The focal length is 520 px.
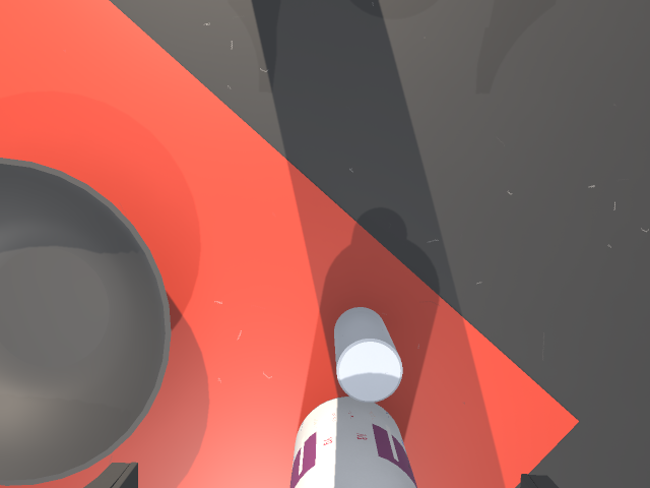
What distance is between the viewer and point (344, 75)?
30.6cm

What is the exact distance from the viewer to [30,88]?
306mm

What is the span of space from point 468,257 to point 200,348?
172 millimetres

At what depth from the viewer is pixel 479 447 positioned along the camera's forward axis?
326 mm

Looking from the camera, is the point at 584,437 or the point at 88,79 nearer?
the point at 88,79

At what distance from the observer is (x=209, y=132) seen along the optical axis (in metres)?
0.308

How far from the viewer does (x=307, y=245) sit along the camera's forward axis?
31.4 centimetres

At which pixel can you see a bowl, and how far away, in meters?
(72, 325), 0.315 meters

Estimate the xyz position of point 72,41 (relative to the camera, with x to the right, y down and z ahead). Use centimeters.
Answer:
(-14.6, -11.7, 30.3)

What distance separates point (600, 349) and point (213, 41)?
0.296m

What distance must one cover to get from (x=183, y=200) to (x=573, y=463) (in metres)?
0.290

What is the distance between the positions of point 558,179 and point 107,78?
0.891 feet

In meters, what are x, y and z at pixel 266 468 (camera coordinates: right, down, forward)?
(-0.036, 0.140, 0.327)

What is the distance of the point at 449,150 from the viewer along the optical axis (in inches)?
12.20

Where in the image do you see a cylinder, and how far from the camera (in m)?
(366,356), 0.247 m

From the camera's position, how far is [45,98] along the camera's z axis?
30.6 centimetres

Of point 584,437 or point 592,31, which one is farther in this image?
point 584,437

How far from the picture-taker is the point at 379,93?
307mm
